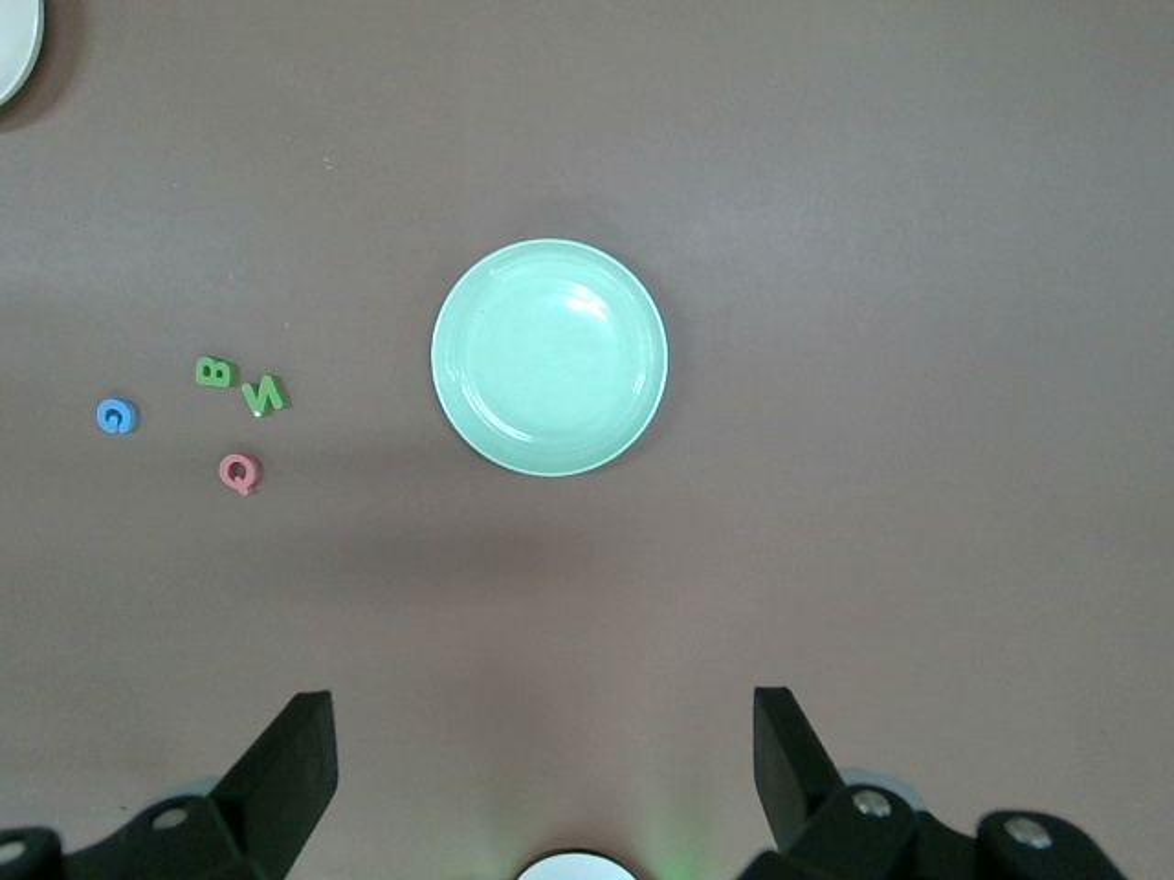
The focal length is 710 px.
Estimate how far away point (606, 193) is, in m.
0.60
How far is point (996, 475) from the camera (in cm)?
62.1
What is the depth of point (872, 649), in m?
0.65
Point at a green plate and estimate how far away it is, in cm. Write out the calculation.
Pixel: (547, 338)
Opposite edges: (431, 358), (666, 358)
Apparent size = 666 - 431 = 235 px
Real size ~ 19.8 cm
Depth = focal length * real size / apparent size = 710 * 19.8 / 235 = 59.8 cm
